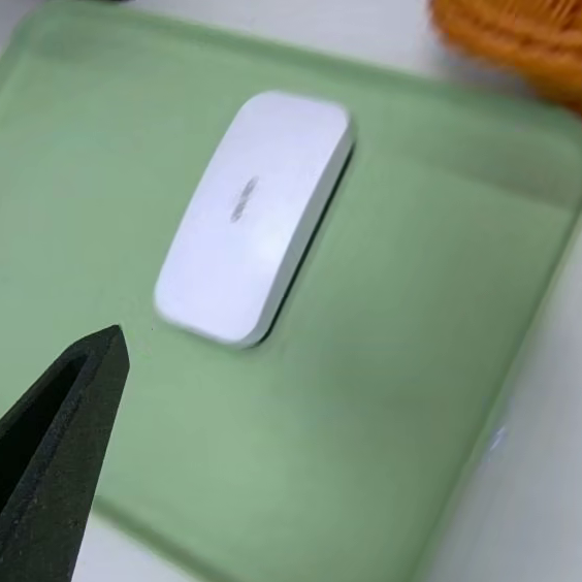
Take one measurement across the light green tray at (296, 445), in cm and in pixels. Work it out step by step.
Physical size ≈ 27.1 cm
Edges: (97, 511), (354, 64)
Size in the image = √((354 − 97)² + (511 − 64)²) = 516 px
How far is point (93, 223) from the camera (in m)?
0.39
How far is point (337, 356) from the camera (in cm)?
32.3
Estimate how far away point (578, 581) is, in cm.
26.9
